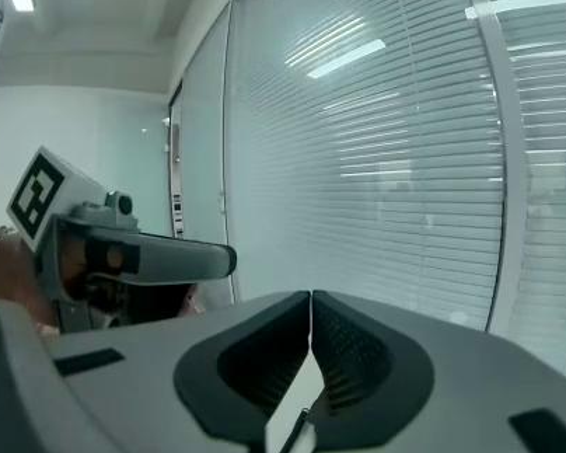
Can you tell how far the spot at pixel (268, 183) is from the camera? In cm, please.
around 75.7 cm
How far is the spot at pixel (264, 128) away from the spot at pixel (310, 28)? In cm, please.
around 38.2 cm
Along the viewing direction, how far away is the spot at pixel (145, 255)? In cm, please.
around 13.4 cm
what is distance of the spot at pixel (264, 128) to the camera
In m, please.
around 0.735 m
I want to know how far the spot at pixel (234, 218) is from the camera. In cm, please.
around 99.6 cm
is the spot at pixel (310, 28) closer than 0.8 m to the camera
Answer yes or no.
yes
